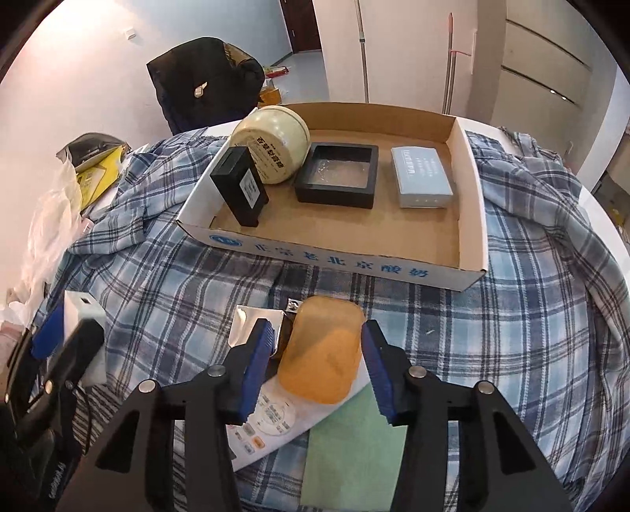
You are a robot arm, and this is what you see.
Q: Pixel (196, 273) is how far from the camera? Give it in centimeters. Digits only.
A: 20
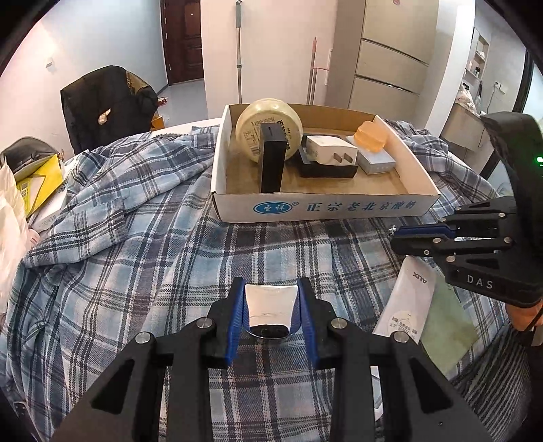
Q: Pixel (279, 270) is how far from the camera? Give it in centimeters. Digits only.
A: 16
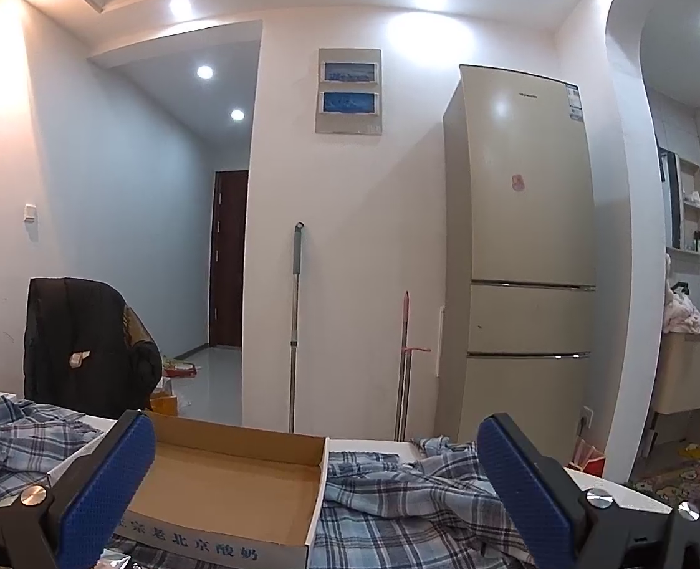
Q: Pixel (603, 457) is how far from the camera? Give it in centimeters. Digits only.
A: 130
